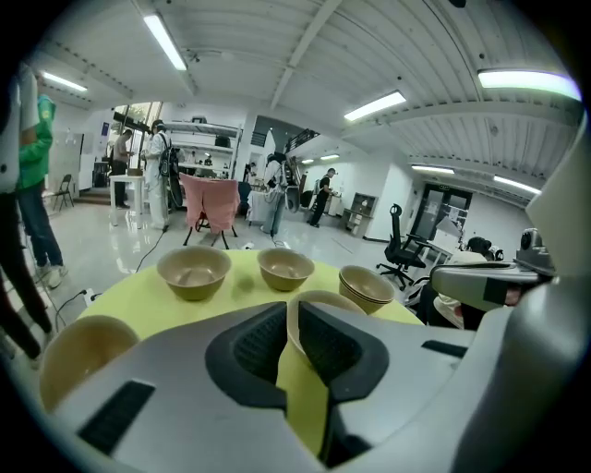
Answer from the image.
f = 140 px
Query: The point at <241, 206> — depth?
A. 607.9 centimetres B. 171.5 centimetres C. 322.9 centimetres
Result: C
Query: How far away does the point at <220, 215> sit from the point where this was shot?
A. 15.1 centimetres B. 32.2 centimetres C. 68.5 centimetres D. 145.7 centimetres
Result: D
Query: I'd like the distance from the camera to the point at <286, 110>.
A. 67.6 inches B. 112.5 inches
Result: B
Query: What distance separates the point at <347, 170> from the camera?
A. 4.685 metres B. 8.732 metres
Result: A
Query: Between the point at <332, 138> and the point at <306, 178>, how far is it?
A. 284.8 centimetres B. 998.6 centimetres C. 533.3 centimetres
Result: A
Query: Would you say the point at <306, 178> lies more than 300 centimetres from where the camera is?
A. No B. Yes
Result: B
